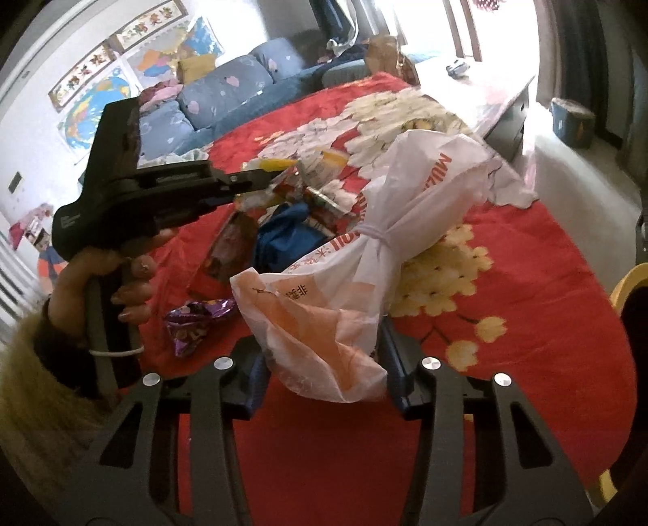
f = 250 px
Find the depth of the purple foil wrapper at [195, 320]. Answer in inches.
6.6 inches
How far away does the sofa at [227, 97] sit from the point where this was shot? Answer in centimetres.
197.7 centimetres
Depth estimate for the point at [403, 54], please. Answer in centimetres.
70.3 centimetres
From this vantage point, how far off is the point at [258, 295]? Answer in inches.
3.8 inches
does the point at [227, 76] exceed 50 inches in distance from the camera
yep
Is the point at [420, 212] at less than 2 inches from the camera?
nope
